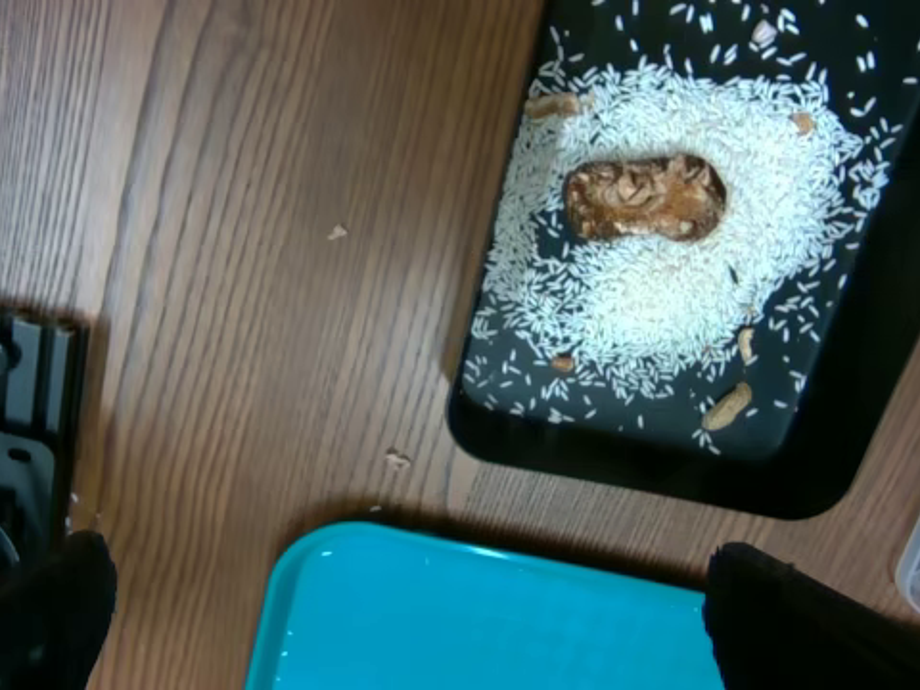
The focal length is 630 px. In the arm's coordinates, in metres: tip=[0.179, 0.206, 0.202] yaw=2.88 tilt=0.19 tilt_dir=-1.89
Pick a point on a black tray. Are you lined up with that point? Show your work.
Black tray: at (779, 476)
Spot straight below the gripper: (406, 304)
Gap right in the image ~ 0.185 m
Gap up in the image ~ -0.082 m
Image right, in the arm's axes = (cos(yaw), sin(yaw)) = (cos(2.88), sin(2.88)) = (-0.966, 0.259)
Image up, in the arm's axes = (-sin(yaw), cos(yaw)) = (-0.259, -0.966)
Move = gap right * image right + gap up * image up = 0.185 * (-0.966, 0.259) + (-0.082) * (-0.259, -0.966) = (-0.157, 0.127) m
Goal = tip + move = (0.179, 0.206) + (-0.157, 0.127) = (0.022, 0.333) m
Length of the move = sqrt((-0.157)**2 + 0.127**2) = 0.202 m
Lined up (within 0.02 m)? 0.202 >= 0.02, so no
